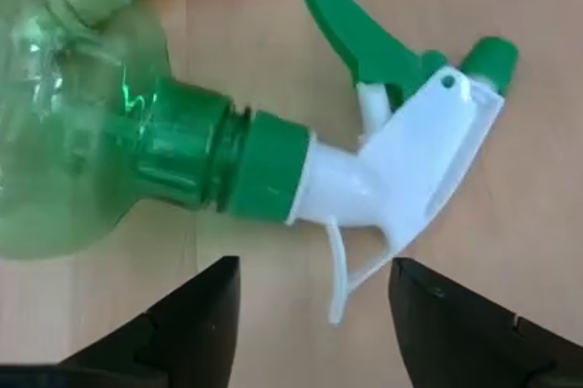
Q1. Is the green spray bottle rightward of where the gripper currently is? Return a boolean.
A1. False

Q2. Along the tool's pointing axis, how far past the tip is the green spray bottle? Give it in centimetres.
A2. 0.6

